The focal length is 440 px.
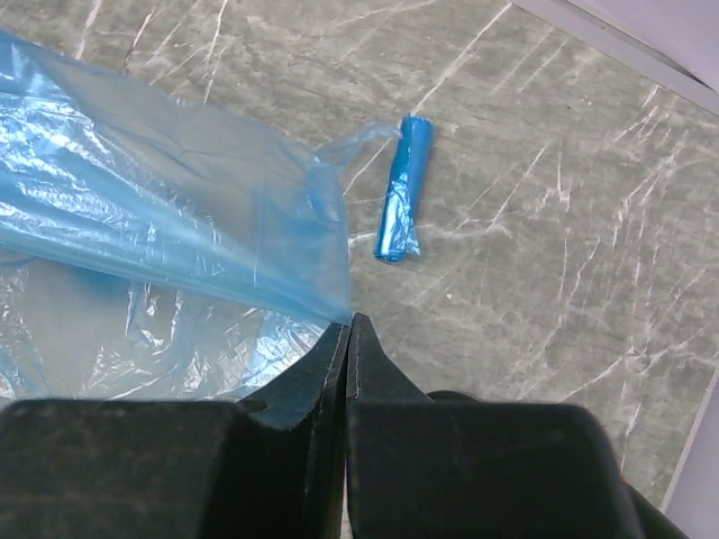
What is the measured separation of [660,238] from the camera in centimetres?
41.3

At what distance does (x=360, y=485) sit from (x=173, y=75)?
1.365 feet

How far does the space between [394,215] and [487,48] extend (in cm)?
18.3

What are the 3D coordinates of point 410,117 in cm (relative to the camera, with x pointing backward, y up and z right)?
(-36.6, 12.4, 3.5)

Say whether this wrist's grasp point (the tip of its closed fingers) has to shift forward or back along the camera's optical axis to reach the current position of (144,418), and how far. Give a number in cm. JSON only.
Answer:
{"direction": "back", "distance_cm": 11.6}

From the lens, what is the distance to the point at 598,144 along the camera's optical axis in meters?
0.409

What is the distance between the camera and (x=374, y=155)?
386 mm

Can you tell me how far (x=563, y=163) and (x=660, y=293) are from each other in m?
0.153

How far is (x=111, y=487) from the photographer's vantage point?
0.030 m

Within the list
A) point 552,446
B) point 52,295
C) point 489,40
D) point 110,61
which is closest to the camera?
point 552,446

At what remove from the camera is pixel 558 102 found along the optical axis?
40.6cm

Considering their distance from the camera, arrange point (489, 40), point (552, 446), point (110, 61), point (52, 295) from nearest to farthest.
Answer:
point (552, 446)
point (52, 295)
point (110, 61)
point (489, 40)

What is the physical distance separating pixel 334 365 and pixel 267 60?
1.161ft

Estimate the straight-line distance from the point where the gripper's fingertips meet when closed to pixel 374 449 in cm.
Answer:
11.8

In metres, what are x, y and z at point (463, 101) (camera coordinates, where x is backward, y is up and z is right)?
(-0.396, 0.149, 0.086)

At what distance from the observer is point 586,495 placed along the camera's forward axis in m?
0.029

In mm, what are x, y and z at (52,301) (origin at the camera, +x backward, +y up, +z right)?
(-341, -27, -246)

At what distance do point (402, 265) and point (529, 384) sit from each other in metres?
0.157

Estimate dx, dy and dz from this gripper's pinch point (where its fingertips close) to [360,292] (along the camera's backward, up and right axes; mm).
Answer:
(-232, -3, -1)

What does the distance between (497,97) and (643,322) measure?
0.249 meters

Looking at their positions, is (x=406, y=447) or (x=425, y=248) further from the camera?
(x=425, y=248)

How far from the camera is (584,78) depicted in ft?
1.343

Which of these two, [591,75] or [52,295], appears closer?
[52,295]

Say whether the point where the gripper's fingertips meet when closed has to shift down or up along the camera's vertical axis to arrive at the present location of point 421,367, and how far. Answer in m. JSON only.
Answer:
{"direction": "down", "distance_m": 0.069}

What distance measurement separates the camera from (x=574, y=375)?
15.73 inches

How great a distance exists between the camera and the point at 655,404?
0.408 meters

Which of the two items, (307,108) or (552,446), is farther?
(307,108)
